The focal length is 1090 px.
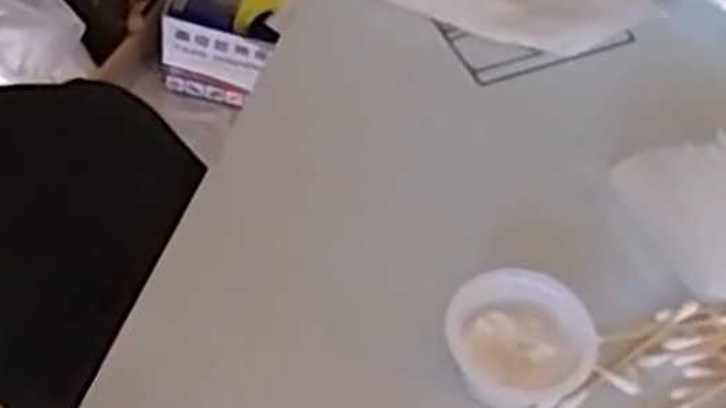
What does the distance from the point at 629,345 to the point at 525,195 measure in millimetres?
82

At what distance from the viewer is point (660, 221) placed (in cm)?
45.6

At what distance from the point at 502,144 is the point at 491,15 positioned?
2.97 inches

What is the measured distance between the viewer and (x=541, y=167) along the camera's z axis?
0.477 metres

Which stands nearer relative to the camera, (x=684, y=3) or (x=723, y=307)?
(x=723, y=307)

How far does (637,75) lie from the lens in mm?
518

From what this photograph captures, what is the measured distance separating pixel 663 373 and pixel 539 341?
0.190ft

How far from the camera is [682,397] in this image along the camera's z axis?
420 millimetres

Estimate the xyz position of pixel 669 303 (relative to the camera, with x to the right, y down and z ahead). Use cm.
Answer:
(12.2, 4.0, 43.8)

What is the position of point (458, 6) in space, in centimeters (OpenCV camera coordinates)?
(4.5, -9.4, 52.2)

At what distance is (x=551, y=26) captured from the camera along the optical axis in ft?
1.725

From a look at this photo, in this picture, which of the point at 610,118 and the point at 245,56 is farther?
the point at 245,56

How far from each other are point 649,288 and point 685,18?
0.163m

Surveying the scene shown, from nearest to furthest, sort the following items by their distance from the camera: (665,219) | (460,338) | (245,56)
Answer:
(460,338) → (665,219) → (245,56)

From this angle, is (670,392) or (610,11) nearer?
(670,392)

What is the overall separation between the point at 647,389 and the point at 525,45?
181mm

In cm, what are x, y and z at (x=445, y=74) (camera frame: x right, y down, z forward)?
(3.9, -6.1, 51.5)

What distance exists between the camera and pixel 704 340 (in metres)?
0.430

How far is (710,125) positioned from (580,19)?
8.5cm

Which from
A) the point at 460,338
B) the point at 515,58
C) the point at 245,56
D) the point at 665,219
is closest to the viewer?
the point at 460,338

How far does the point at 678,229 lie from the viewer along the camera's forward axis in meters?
0.453

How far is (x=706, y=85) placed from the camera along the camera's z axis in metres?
0.511

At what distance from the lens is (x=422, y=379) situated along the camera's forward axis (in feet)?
1.508
